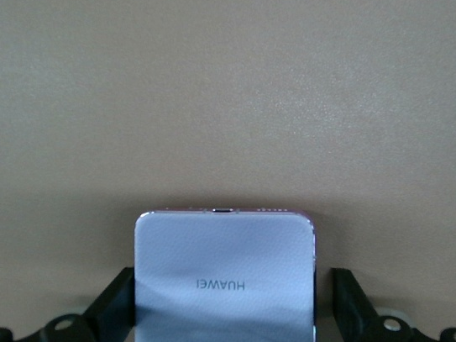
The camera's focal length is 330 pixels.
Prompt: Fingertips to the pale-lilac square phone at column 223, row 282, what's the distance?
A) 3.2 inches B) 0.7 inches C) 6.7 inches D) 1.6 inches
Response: D)

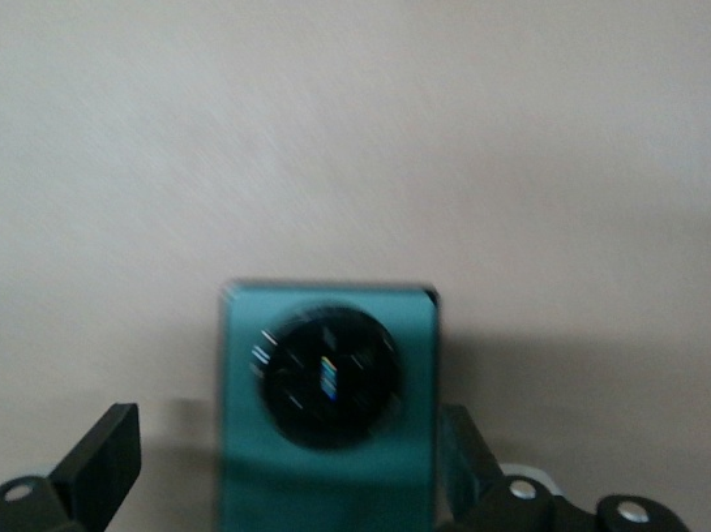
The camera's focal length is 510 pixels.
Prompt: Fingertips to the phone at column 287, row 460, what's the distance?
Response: 0.6 inches

